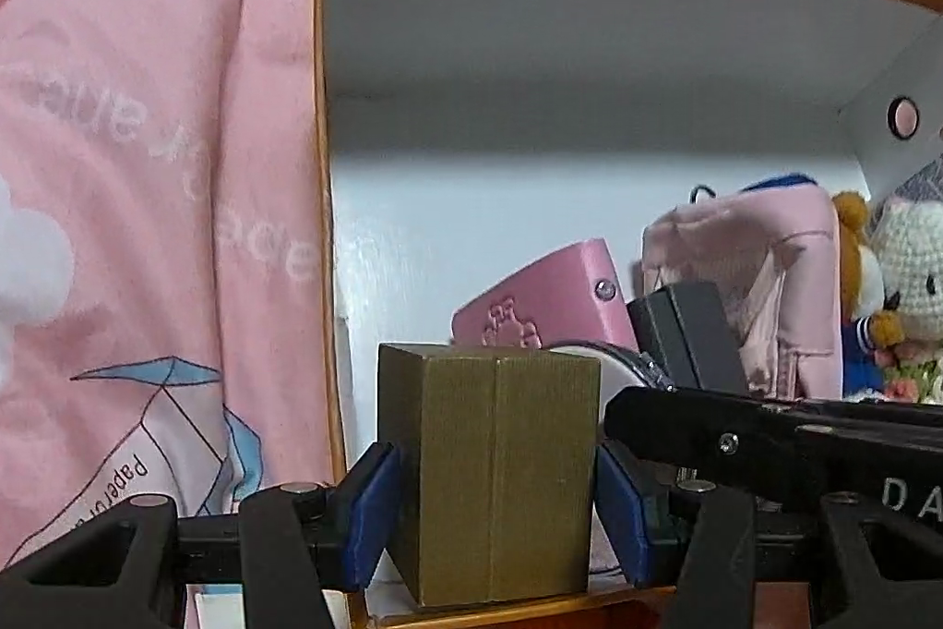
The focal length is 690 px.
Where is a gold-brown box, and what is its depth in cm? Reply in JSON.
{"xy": [495, 429], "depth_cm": 13.3}
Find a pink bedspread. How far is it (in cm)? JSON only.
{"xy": [39, 184], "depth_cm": 20.1}
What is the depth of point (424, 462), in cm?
12.9
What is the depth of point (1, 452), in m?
0.166
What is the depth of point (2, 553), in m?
0.157
